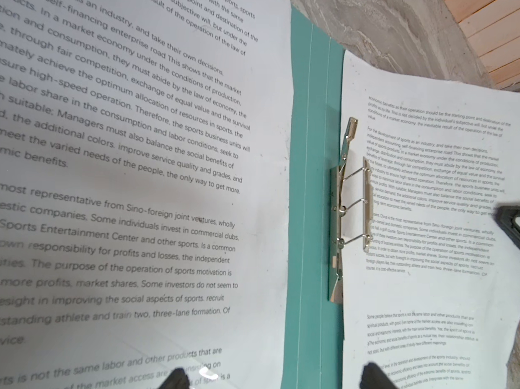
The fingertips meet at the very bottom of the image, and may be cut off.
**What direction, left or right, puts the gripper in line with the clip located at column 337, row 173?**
right

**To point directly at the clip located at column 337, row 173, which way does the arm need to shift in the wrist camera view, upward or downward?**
up

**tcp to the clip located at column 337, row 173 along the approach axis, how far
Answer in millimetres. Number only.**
145

